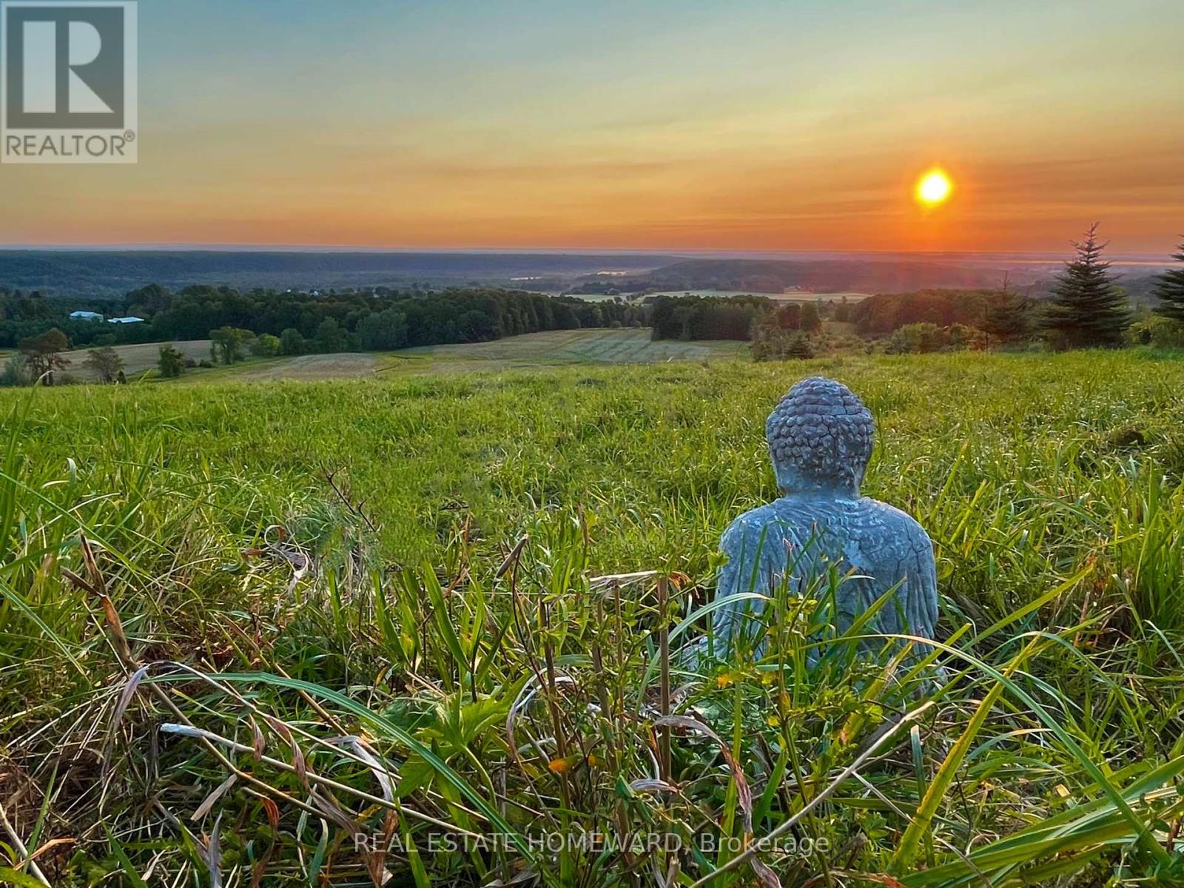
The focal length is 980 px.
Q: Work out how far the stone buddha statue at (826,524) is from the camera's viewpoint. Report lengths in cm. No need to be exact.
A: roughly 143 cm
